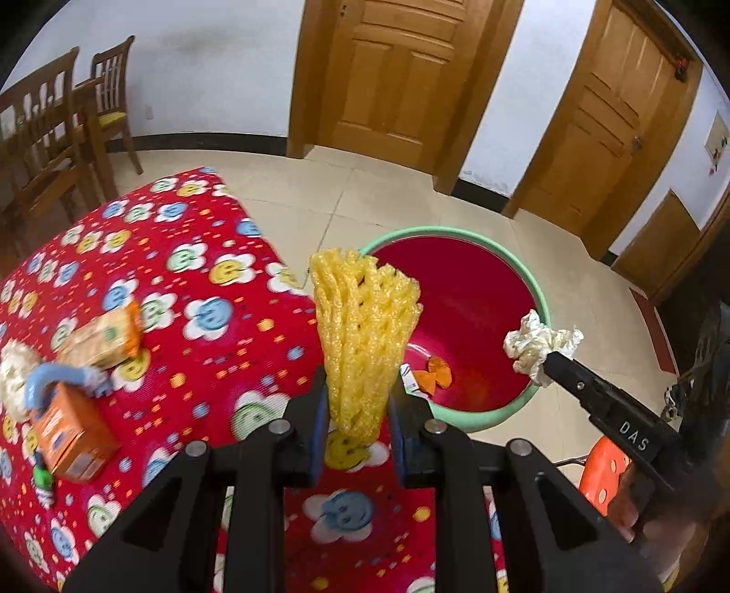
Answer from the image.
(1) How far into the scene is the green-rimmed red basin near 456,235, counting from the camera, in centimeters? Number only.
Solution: 33.8
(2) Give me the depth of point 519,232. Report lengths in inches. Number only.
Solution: 56.7
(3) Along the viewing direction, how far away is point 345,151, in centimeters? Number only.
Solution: 160.3
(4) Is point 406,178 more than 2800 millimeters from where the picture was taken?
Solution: nope
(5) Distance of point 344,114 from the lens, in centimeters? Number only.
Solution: 140.8
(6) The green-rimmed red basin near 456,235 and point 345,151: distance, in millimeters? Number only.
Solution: 1551
